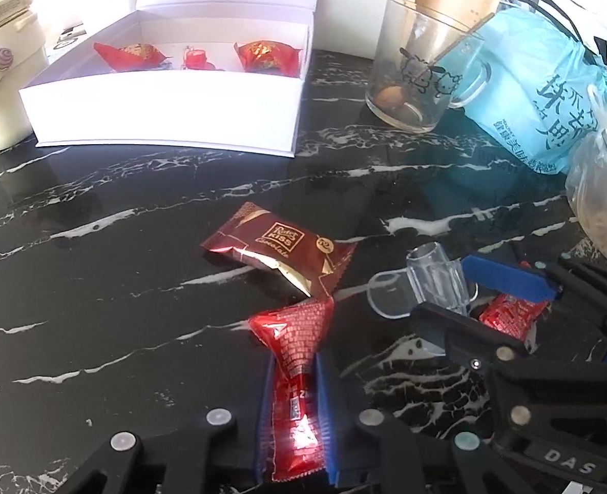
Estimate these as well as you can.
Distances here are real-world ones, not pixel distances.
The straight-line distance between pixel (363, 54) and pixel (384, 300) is 34 centimetres.
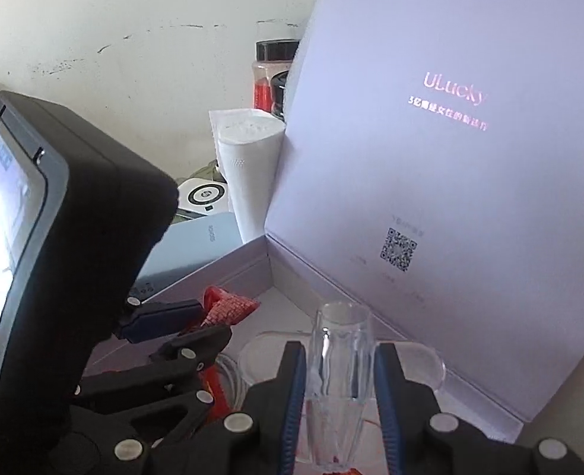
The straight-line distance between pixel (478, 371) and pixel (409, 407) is 11 centimetres.
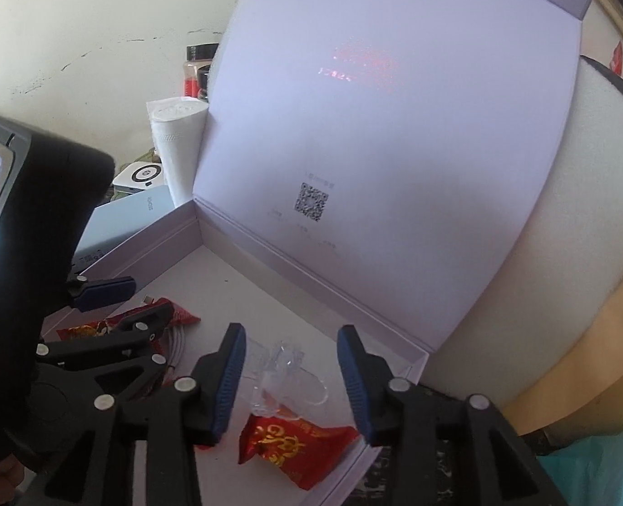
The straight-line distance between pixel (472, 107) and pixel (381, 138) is 5 centimetres.
